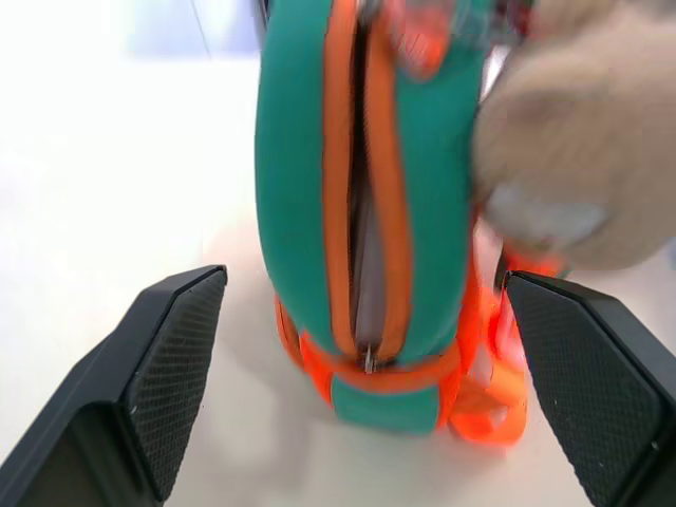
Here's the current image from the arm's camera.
From the viewpoint of this shot, is the spot at pixel 607,358 under 0.03 m away?
no
Can you measure the spot at pixel 558,306 to the spot at pixel 150,355? Round it. Tell me briefly.
Somewhere around 0.08 m.
Where along the depth axis is the spot at pixel 615,421, counting from the camera? Round it. Tell me briefly.
Its depth is about 0.06 m.
How far into the scene is the spot at pixel 558,306, counting from the camera? Round it. Tell me briefly.
That's 0.08 m.
Range to the spot at pixel 379,75? Round it. Tell me briefly.
About 0.09 m from the camera.
I want the one farther from the camera, the spot at pixel 150,355 or the spot at pixel 369,121. Tell me briefly.
The spot at pixel 369,121 sits farther back.
Give an estimate of the distance between the spot at pixel 463,196 and the spot at pixel 607,358. Round it. Tell me briefly.
About 0.05 m.
Depth of the spot at pixel 463,196 from the viewer? Round it. Tell me briefly.
Approximately 0.10 m.
